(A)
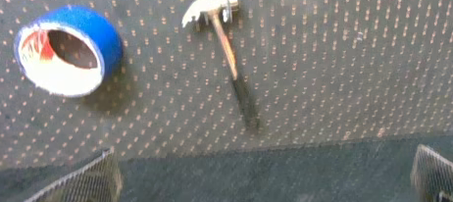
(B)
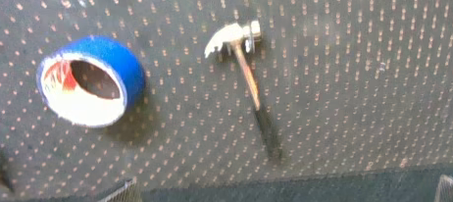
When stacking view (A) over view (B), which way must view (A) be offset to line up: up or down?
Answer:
Down.
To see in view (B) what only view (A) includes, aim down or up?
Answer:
Down.
